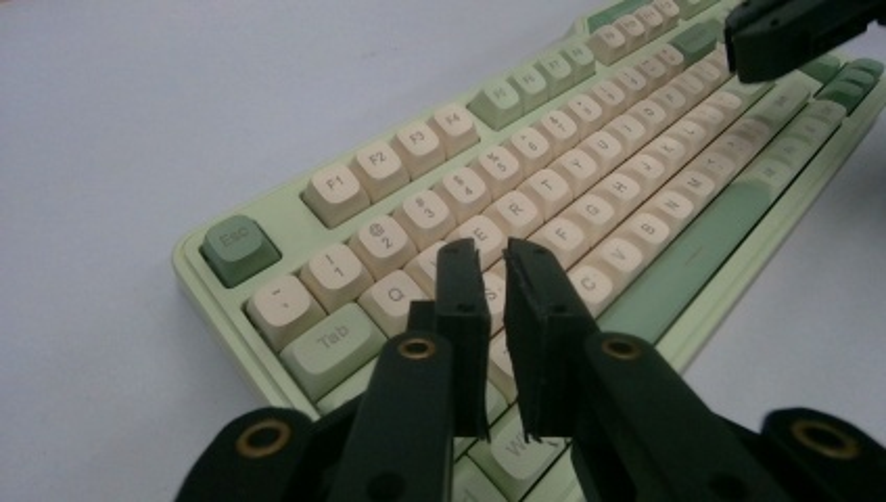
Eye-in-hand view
What gripper opening do I need for the Tab key? Give it in centimetres. Just the number.
Answer:
1.7
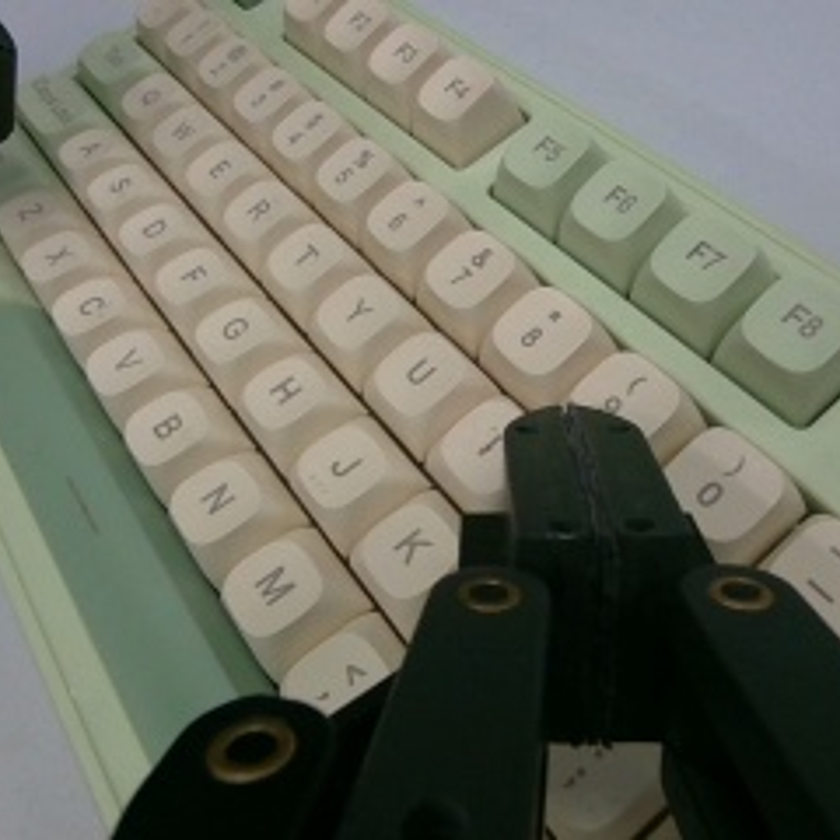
What gripper opening do I need for the keys? Give it in centimetres. Just the number.
Answer:
1.7
